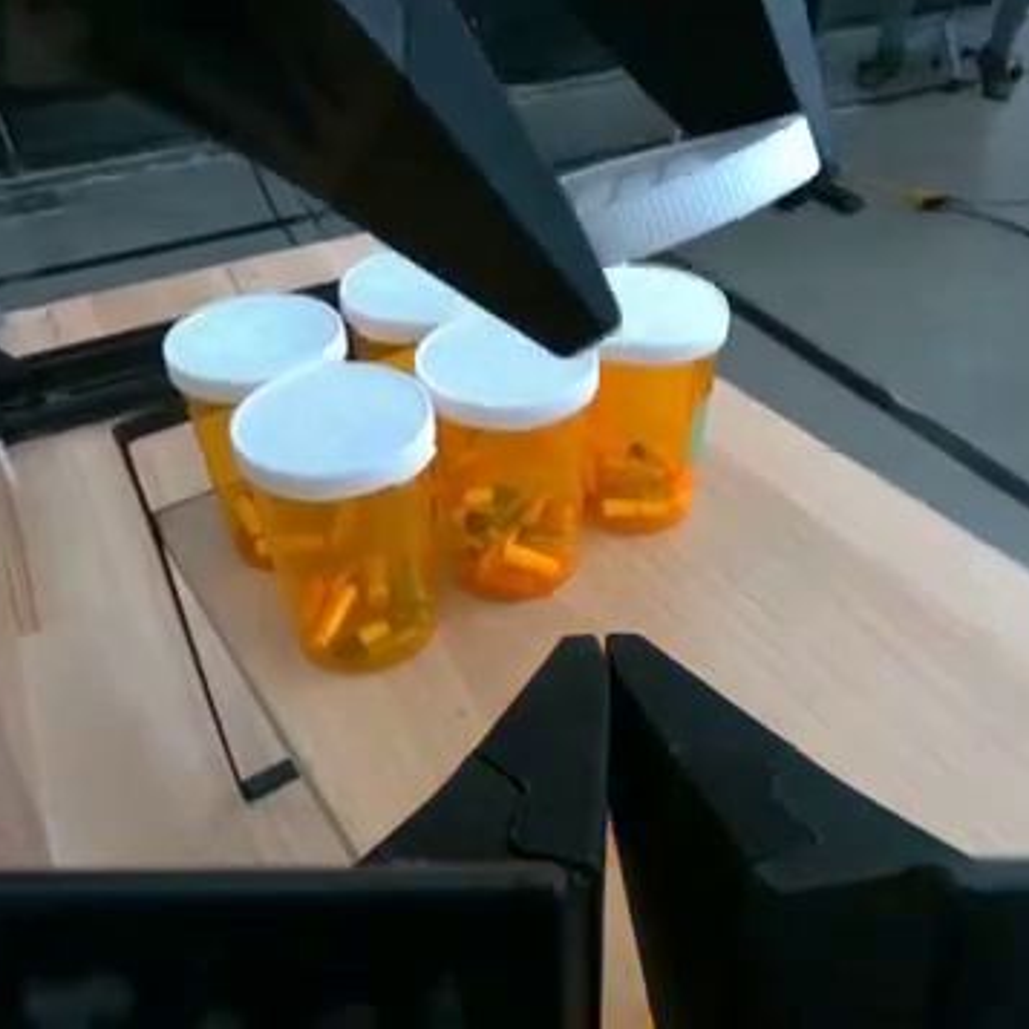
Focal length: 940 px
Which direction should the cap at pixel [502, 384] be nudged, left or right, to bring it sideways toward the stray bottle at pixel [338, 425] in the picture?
left
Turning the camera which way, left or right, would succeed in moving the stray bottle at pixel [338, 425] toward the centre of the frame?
left
